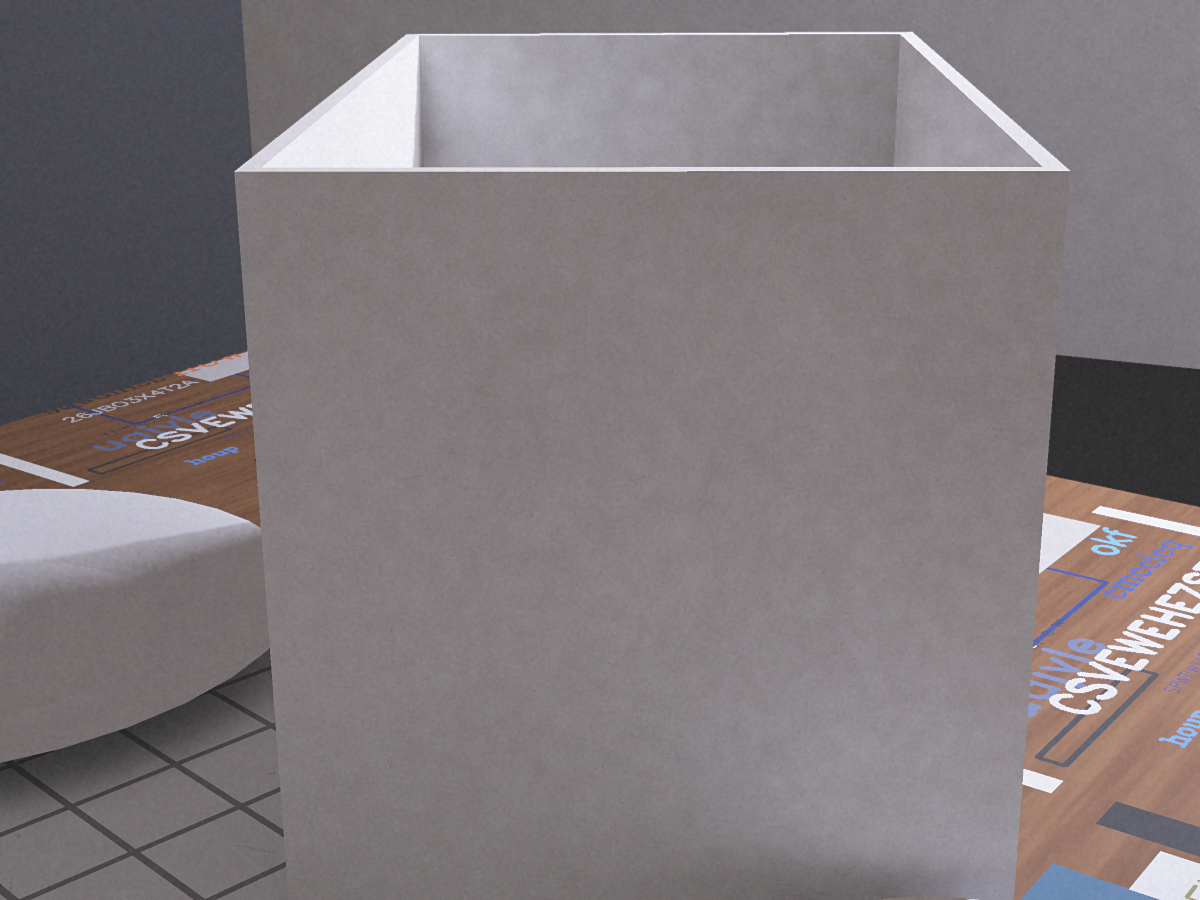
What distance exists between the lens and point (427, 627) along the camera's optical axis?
0.475 meters

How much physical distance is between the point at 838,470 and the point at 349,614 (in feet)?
0.435

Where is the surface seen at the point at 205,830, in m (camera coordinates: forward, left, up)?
(0.570, 0.124, -0.120)

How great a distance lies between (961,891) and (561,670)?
12.7 cm

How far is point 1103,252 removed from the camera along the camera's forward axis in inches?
149.95

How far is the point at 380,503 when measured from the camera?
464mm

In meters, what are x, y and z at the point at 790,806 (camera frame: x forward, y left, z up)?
(0.488, -0.051, -0.096)

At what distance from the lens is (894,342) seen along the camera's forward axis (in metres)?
0.445

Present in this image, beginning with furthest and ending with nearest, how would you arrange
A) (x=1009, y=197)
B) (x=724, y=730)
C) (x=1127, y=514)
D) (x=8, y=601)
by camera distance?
(x=1127, y=514) → (x=8, y=601) → (x=724, y=730) → (x=1009, y=197)

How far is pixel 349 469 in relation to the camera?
18.16 inches

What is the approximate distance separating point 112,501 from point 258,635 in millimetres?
169

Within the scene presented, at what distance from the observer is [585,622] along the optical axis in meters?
0.473

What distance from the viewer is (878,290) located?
0.441 m

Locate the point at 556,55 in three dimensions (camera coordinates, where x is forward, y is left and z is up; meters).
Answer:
(0.716, 0.017, 0.156)

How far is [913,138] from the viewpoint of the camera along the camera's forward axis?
667 mm

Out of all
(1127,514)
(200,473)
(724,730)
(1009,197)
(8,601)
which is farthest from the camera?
(200,473)

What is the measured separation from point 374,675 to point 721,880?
0.365 ft

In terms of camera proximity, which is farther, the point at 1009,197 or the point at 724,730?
the point at 724,730

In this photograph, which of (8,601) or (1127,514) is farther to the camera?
(1127,514)

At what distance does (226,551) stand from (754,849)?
13.19 inches

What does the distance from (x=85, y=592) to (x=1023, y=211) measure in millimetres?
451

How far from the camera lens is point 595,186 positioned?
0.435 meters

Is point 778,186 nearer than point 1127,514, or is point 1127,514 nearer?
point 778,186
